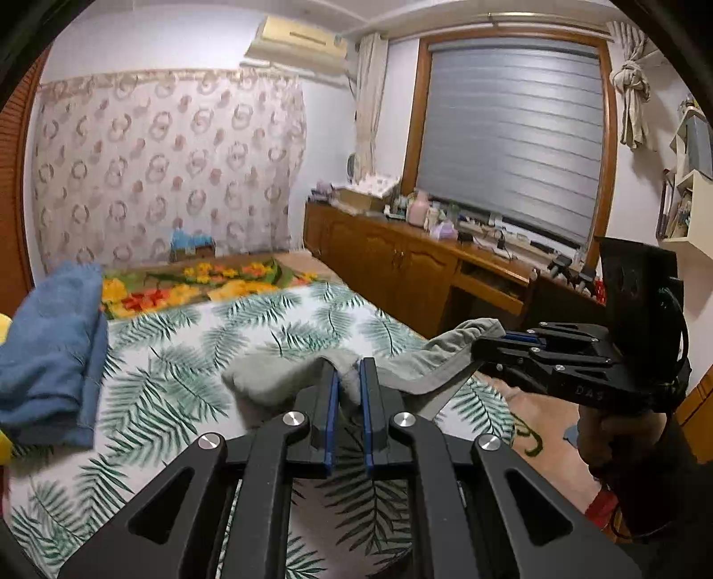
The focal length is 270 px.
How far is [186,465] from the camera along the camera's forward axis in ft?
0.182

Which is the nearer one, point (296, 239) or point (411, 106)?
point (411, 106)

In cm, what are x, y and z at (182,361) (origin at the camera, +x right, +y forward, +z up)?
(-23.0, 32.3, -8.6)

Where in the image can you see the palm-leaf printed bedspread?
(178, 356)

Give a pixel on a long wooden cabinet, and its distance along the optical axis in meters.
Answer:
(401, 267), 1.634 meters

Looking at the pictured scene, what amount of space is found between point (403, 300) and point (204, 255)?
1368mm

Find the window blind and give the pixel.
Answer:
[512,134]

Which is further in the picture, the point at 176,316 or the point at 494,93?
the point at 494,93

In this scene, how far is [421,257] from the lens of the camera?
1.505 m

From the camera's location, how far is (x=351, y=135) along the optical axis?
2263 mm

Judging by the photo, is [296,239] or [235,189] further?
[296,239]

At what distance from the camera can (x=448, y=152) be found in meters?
1.685

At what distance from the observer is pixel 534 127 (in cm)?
115.9

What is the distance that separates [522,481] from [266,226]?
2.324 m

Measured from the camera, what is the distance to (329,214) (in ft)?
6.871

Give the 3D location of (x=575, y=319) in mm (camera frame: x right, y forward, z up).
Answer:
(790, 727, -71)

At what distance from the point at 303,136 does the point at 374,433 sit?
241.6 centimetres

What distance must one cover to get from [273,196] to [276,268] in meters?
0.981

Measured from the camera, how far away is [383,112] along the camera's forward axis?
6.397 ft

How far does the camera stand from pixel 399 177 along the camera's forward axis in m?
1.986
